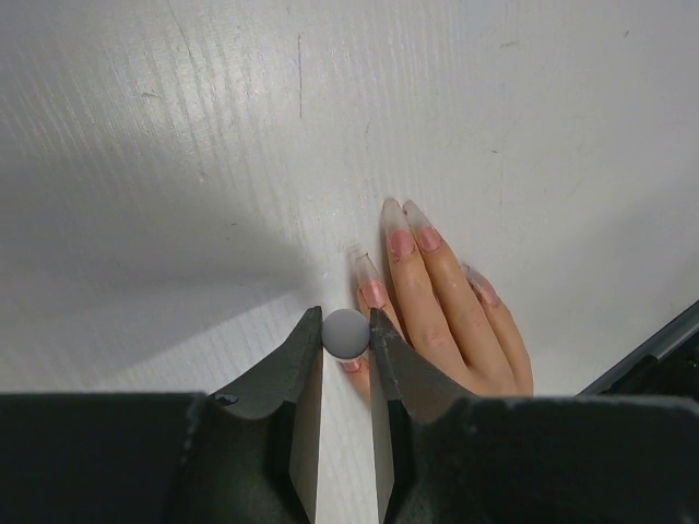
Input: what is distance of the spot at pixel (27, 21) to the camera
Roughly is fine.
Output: Its depth is about 10 centimeters.
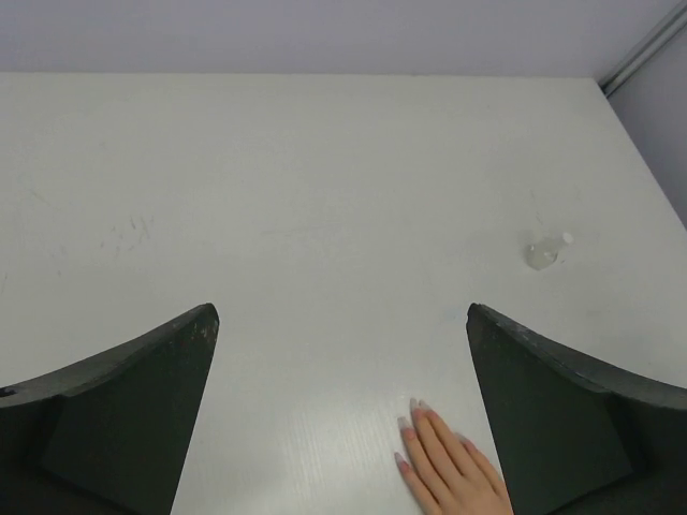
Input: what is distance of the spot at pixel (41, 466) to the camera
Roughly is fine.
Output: Its depth is about 6 centimeters.
